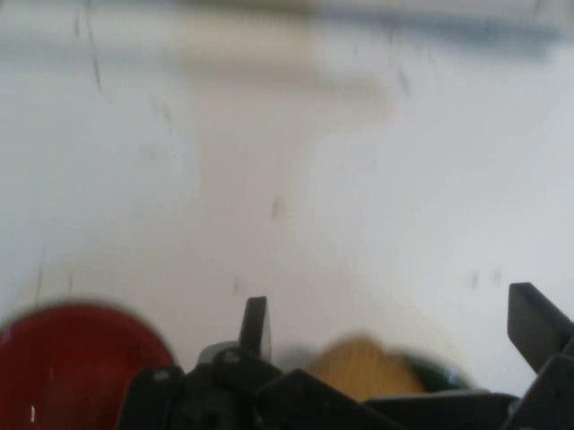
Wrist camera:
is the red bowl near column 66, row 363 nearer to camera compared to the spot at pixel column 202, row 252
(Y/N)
Y
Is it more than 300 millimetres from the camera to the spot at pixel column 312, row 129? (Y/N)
Y
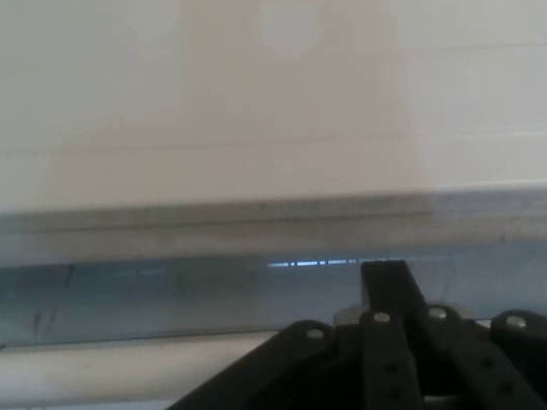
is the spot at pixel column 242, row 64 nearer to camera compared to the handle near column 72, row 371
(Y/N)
N
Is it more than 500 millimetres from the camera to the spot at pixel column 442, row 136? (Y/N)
N
